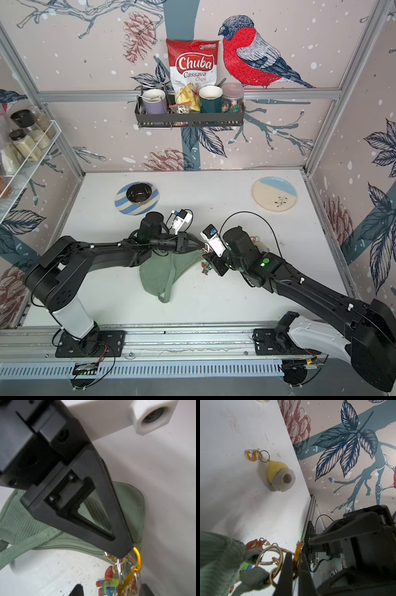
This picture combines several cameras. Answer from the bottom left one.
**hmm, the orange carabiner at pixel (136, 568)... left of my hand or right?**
right

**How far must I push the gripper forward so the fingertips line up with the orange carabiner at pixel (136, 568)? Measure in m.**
0.022 m

